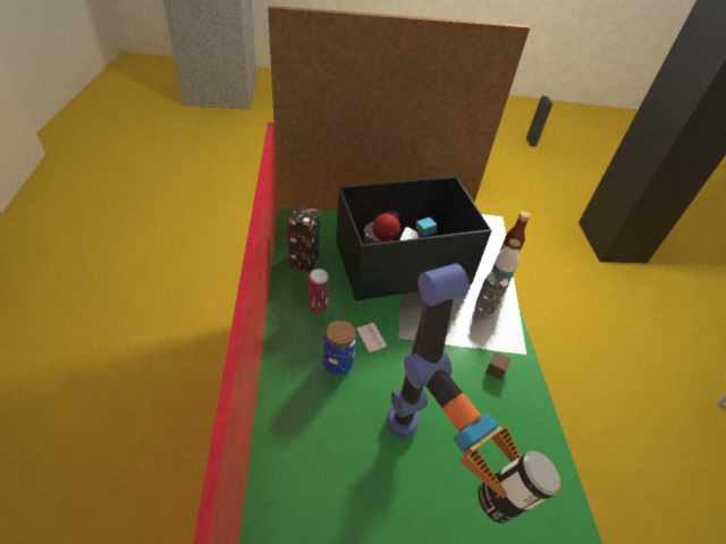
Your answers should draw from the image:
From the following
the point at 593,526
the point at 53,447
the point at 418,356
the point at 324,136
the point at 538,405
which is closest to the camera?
the point at 418,356

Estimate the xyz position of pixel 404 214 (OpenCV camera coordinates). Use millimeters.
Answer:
(135, -186, 1563)

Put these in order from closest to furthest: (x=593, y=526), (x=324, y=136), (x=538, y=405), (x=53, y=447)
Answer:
(x=593, y=526) < (x=538, y=405) < (x=324, y=136) < (x=53, y=447)

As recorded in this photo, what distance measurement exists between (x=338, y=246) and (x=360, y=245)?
0.287m

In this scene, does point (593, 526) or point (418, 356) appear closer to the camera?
point (418, 356)

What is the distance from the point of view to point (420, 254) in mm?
1332

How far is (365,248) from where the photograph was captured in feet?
4.131

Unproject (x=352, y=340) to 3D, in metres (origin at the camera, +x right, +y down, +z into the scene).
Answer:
(-0.026, 0.163, 1.143)

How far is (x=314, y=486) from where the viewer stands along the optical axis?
1033 millimetres

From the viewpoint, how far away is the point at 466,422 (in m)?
0.771

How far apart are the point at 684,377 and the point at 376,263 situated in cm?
189.4

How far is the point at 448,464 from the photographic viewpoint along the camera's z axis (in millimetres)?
1093

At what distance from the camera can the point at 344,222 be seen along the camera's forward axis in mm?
1412

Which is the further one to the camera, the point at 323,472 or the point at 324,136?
the point at 324,136

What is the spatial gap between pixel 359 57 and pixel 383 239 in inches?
22.73

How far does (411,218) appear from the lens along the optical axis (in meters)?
1.582

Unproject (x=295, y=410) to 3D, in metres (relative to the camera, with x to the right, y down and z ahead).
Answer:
(-0.162, 0.333, 1.151)

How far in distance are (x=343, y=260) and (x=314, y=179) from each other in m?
0.452

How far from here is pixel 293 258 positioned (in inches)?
56.83

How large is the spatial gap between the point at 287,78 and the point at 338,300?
28.65 inches

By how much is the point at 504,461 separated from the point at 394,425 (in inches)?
10.51

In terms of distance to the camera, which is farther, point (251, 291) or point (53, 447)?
point (53, 447)

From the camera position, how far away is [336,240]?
5.129ft
